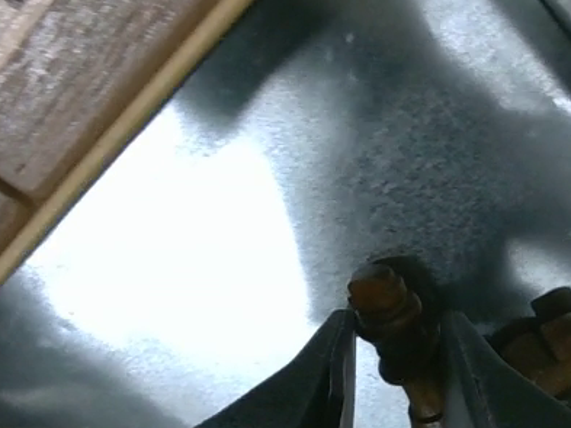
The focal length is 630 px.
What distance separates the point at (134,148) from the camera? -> 0.143 metres
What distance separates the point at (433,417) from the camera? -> 0.140 metres
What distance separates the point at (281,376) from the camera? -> 0.102 metres
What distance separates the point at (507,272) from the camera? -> 0.144 metres
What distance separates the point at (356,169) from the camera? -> 0.139 metres
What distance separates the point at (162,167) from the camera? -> 0.145 metres
